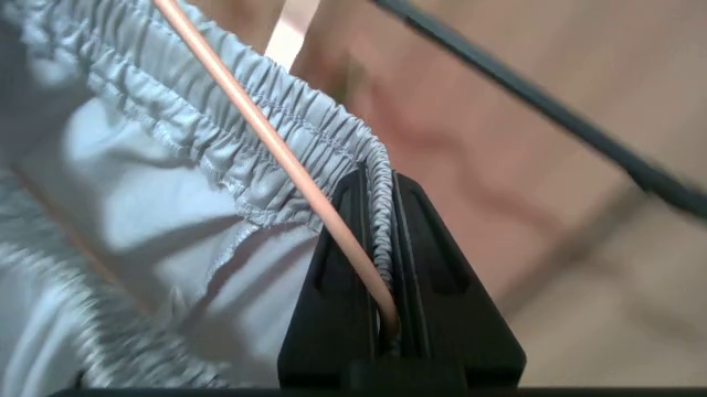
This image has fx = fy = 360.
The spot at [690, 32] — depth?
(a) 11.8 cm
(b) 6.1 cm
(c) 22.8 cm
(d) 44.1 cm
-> d
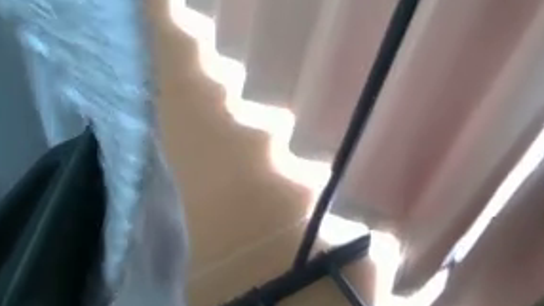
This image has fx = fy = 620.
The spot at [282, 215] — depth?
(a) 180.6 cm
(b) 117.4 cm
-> b
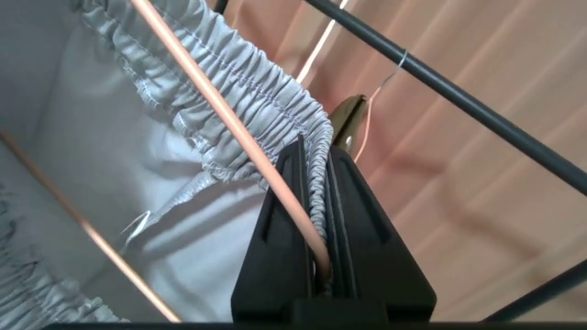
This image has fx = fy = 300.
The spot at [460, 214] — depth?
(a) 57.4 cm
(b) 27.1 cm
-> a
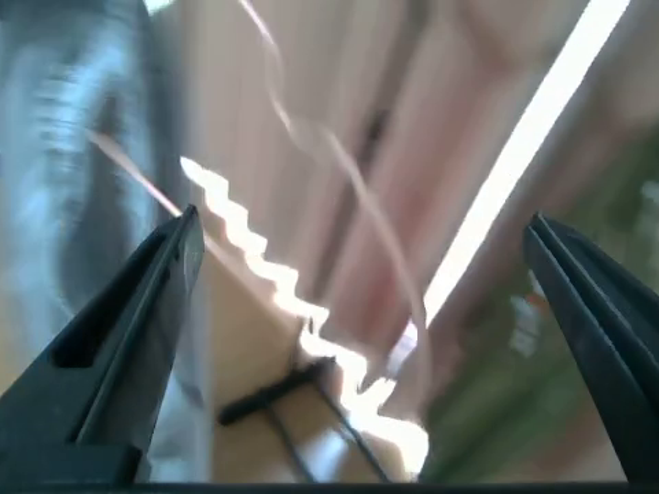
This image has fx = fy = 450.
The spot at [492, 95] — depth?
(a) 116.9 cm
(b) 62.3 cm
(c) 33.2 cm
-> b
